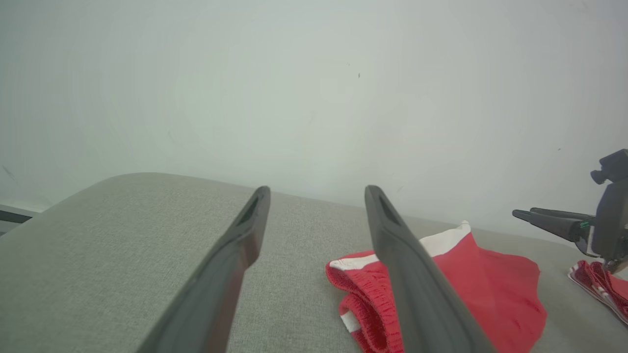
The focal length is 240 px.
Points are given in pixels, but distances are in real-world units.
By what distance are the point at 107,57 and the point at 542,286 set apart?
916 millimetres

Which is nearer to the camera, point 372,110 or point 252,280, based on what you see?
point 252,280

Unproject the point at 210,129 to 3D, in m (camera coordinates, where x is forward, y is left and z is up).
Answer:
(0.547, 0.240, 0.133)

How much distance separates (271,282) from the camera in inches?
10.00

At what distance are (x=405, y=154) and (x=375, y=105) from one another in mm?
146

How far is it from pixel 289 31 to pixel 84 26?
1.402ft

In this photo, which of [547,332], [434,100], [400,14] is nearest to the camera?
[547,332]

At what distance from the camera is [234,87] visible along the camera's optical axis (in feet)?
1.683

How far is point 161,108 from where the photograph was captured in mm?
526

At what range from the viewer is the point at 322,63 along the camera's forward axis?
19.65 inches

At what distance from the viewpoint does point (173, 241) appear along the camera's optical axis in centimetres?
28.0

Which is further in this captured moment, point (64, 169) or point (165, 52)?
point (64, 169)

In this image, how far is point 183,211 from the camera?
0.338m

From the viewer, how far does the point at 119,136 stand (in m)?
0.549

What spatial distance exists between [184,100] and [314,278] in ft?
1.595

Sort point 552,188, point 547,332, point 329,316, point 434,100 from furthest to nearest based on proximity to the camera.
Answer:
point 552,188, point 434,100, point 547,332, point 329,316

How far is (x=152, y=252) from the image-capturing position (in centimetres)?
26.0

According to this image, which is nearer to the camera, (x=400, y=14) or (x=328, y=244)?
(x=328, y=244)

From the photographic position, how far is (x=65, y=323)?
182 mm

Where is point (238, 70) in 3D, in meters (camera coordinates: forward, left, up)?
(0.500, 0.161, 0.248)

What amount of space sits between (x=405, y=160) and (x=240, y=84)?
428 millimetres

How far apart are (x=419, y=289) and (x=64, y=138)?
817mm

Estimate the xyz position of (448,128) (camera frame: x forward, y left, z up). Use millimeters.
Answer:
(558, -322, 137)
